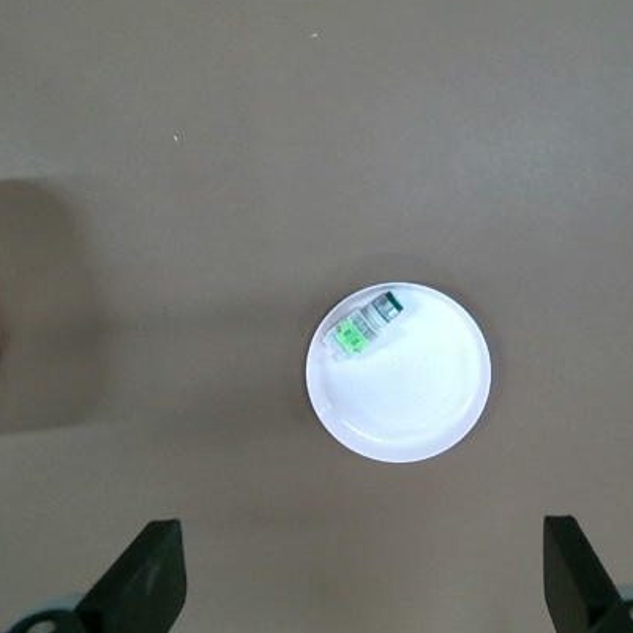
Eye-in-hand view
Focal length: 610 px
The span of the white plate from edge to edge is 0.19 m.
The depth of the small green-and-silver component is 0.59 m.
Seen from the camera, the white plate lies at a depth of 0.63 m.
